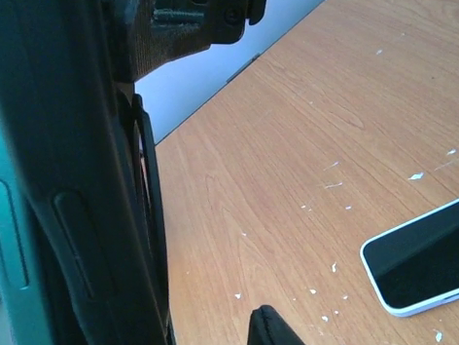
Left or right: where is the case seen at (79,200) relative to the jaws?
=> left
